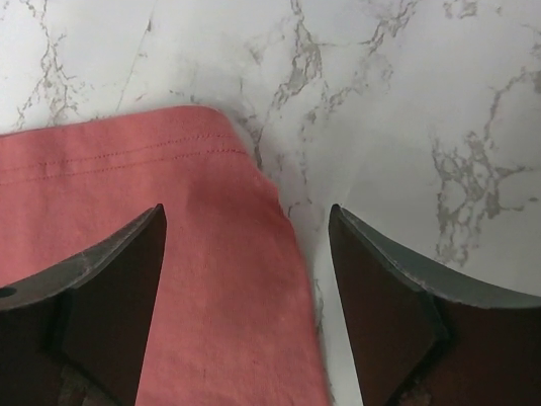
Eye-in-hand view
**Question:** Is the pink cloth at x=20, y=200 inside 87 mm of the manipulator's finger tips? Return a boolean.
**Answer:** false

